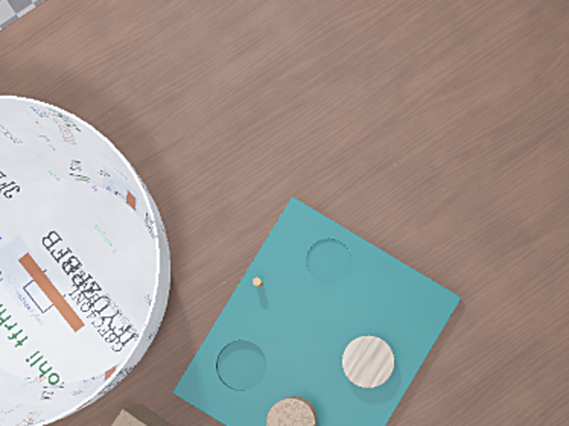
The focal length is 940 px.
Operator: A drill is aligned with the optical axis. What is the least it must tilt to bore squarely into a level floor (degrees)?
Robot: about 10 degrees
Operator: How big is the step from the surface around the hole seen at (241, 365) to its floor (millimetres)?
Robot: about 9 millimeters
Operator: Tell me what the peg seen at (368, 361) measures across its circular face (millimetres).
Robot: about 41 millimeters
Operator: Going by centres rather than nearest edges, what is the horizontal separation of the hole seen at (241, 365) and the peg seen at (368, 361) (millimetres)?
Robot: about 104 millimeters
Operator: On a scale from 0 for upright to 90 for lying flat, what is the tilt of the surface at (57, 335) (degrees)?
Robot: about 90 degrees
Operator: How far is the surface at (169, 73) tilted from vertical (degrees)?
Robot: about 90 degrees
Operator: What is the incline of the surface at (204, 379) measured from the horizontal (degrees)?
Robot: about 0 degrees
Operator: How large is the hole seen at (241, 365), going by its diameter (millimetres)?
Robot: about 41 millimeters
